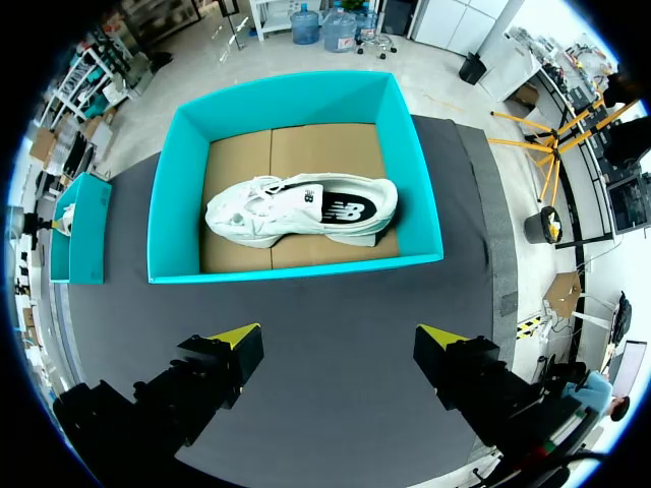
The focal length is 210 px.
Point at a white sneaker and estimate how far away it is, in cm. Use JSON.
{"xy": [300, 212], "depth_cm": 25.2}
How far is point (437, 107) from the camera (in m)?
1.287
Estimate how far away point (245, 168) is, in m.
0.355
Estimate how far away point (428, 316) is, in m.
0.347
